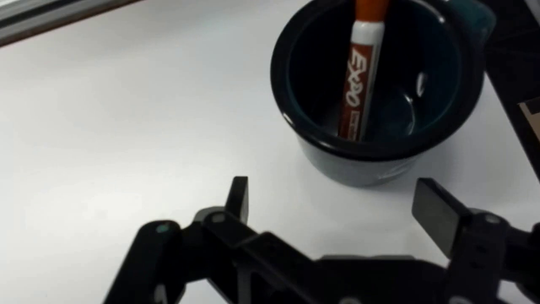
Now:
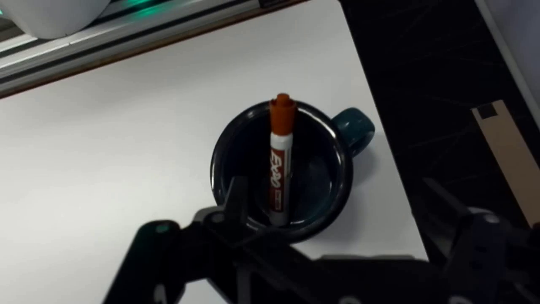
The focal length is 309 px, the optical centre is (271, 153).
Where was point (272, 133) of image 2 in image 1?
[357, 22]
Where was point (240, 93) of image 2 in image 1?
hidden
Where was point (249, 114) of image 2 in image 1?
[323, 2]
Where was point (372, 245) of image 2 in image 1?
[474, 200]
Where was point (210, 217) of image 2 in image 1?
on the gripper
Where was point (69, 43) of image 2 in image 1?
out of view
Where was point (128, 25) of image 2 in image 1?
out of view
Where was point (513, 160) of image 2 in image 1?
out of view
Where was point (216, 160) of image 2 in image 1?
[279, 58]
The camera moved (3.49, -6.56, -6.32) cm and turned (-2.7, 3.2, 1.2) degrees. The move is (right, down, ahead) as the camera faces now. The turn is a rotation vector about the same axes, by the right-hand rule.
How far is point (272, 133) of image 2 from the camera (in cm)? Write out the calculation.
In image 1: (357, 22)
Lens distortion: small
Corrected for the turn = (357, 22) rotated by (2.7, -3.2, -1.2) degrees = (337, 5)
Disparity in y = 5 - 133 = -128 px
Pixels from centre = 5 - 153 = -148 px
Depth = (focal length * move down - pixels from centre * move ahead) / disparity = (309 * (-6.56) - (-148) * (-6.32)) / (-128) = (-2027.04 - 935.36) / (-128) = -2962.4 / (-128) = 23.1 cm
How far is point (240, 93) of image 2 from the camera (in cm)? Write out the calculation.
In image 1: hidden, so can't triangulate
Estimated depth ≈ 34.3 cm
